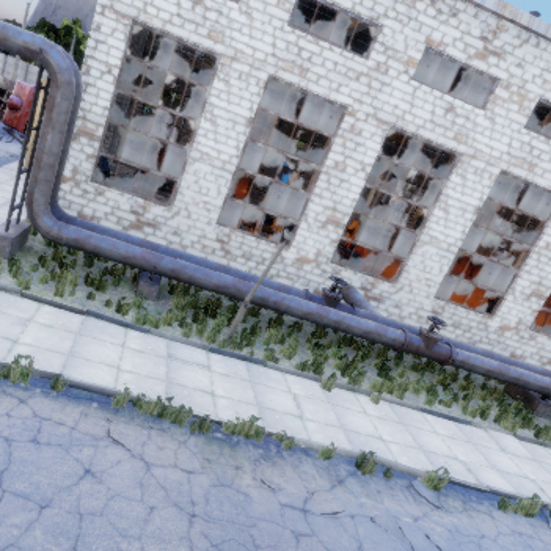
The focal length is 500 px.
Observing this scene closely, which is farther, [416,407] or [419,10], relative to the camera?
[419,10]

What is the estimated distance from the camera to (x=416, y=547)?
8.10m

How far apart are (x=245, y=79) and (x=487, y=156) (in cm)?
895

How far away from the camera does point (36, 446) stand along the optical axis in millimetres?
6696

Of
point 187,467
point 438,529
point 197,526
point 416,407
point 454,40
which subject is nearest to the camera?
point 197,526

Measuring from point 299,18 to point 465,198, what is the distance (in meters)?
14.6

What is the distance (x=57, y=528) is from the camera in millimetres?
5595

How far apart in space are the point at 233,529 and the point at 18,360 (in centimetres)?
436

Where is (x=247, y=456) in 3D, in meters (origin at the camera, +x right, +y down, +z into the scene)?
(-0.53, 3.18, 8.59)

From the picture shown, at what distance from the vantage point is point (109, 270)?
1408 cm

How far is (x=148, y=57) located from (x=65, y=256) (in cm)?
2258

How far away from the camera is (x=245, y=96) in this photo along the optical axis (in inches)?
658

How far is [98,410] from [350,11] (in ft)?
47.5

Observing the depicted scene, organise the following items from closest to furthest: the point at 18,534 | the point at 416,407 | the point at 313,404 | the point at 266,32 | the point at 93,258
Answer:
the point at 18,534 < the point at 313,404 < the point at 416,407 < the point at 93,258 < the point at 266,32

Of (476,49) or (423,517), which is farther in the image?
(476,49)

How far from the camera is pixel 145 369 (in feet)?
32.7

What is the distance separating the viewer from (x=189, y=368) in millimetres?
10795

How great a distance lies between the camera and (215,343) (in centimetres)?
1266

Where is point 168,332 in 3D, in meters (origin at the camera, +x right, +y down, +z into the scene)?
(-2.69, 1.43, 12.14)

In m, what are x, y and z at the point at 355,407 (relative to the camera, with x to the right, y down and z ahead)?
(1.88, 3.25, 12.34)

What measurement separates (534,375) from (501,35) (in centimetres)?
1104

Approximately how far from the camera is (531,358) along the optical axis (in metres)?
22.2

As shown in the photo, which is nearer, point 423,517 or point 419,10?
point 423,517
